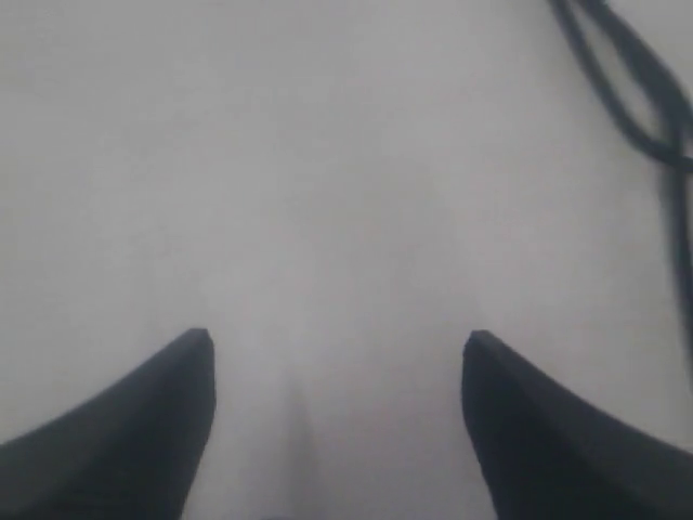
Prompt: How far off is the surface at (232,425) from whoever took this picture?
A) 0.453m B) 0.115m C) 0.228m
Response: C

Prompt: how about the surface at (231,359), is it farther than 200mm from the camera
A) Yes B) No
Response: A

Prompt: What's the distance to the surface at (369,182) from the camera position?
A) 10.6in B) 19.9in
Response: A

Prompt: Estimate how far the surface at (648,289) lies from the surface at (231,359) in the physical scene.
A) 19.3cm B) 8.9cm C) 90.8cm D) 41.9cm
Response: A

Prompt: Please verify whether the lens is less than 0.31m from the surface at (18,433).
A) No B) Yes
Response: B

